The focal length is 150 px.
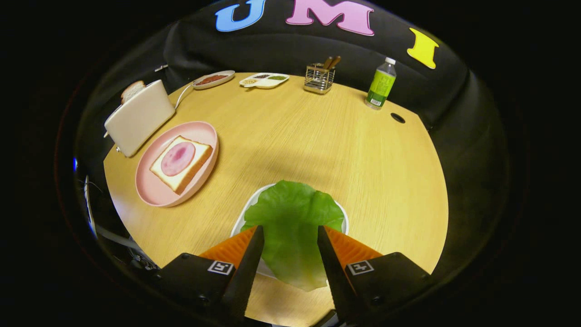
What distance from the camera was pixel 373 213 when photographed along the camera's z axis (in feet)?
0.656

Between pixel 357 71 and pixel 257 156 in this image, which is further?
pixel 357 71

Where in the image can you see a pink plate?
(155, 190)

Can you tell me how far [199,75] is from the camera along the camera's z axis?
623 millimetres

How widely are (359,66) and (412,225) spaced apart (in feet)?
2.113

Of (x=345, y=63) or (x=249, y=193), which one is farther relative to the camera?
(x=345, y=63)

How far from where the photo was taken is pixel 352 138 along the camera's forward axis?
0.965 feet

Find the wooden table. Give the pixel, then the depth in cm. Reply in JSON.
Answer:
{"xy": [340, 150], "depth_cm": 27.3}

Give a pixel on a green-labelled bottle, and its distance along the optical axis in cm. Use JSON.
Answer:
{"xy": [381, 85], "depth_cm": 30.8}

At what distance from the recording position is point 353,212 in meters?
0.201

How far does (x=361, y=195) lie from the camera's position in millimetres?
217

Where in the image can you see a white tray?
(251, 203)

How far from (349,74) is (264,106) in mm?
428

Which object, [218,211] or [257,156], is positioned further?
[257,156]

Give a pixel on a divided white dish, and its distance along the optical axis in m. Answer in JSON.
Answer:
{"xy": [264, 80], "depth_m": 0.434}

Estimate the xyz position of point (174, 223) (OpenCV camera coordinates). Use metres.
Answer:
(-0.201, 0.103, 0.173)

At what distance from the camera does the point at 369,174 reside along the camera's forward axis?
242 mm

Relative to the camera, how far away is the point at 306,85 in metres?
0.400

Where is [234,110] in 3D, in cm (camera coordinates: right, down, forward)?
(-15.9, -17.9, 34.4)

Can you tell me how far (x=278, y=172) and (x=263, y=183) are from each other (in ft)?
0.107

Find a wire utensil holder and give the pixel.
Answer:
[319, 78]

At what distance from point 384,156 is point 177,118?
57.7cm

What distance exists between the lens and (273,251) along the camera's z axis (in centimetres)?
14.2
